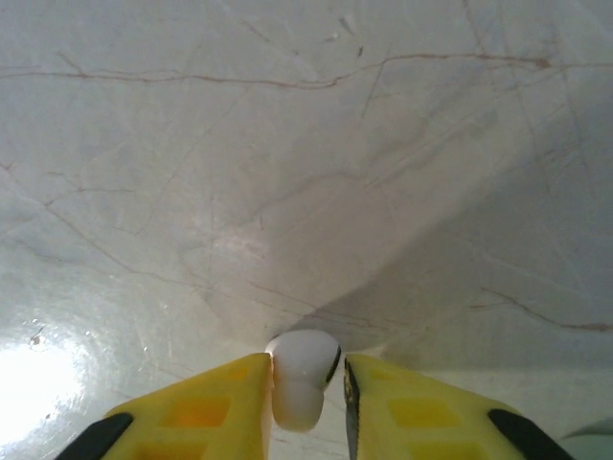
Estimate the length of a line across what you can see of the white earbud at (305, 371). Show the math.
Physical span ≈ 2.3 cm
Edges: (300, 329), (312, 427)
Span in pixels = √((312 − 300)² + (427 − 329)²) = 99 px
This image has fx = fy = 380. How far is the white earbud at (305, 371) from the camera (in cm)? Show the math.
Distance = focal length × physical span ÷ span in pixels = 380 × 2.3 ÷ 99 = 8.8 cm
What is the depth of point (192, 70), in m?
0.080
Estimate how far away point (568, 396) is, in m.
0.083
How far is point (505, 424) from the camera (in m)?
0.059
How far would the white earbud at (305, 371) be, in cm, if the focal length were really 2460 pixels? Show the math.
Distance = focal length × physical span ÷ span in pixels = 2460 × 2.3 ÷ 99 = 57.2 cm
